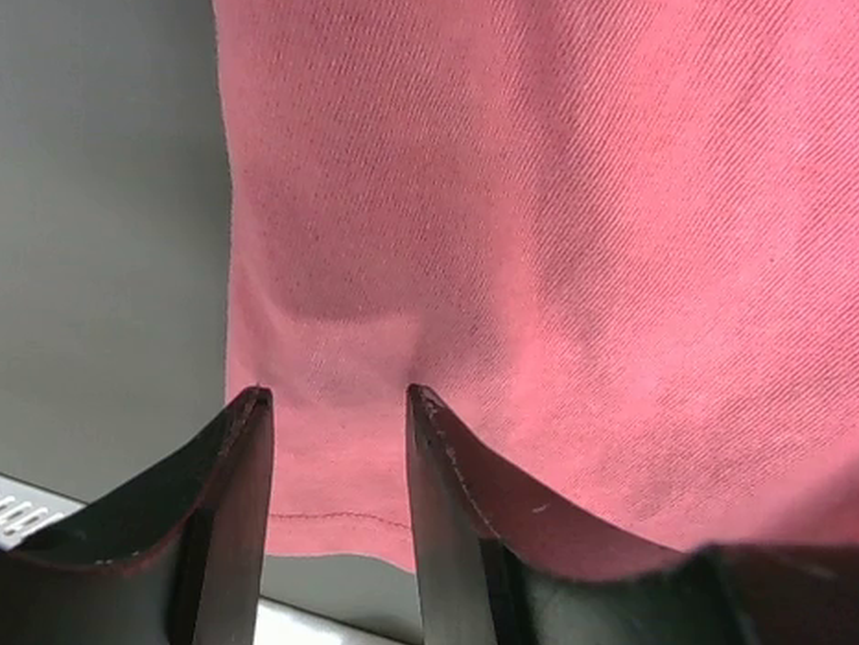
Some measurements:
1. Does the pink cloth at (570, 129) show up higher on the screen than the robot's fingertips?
Yes
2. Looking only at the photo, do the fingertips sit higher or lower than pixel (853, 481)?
Higher
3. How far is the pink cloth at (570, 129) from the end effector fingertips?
Roughly 7 centimeters
